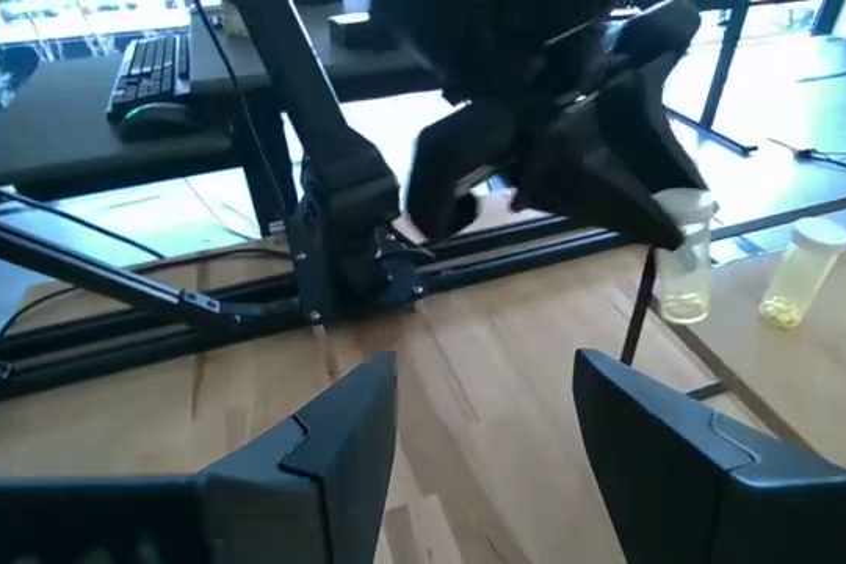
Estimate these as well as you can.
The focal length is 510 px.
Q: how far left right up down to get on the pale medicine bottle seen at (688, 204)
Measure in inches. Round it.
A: Right: 4 inches and up: 0 inches
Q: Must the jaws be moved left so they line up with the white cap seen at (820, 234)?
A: No
